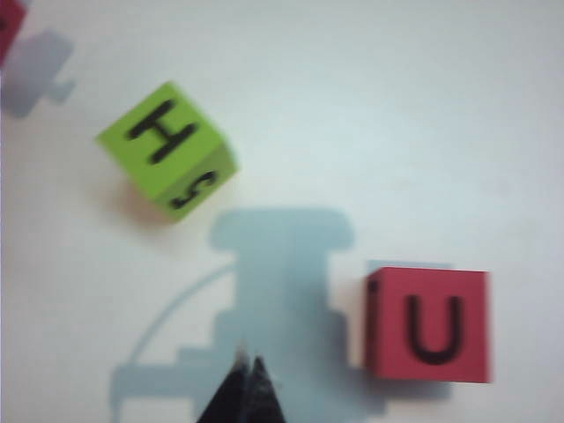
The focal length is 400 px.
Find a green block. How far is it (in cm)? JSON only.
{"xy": [171, 152], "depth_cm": 21.4}
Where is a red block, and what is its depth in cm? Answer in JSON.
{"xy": [426, 313], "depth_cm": 19.0}
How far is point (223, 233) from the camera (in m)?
0.254
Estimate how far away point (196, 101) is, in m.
0.279
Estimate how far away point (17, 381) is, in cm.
23.4
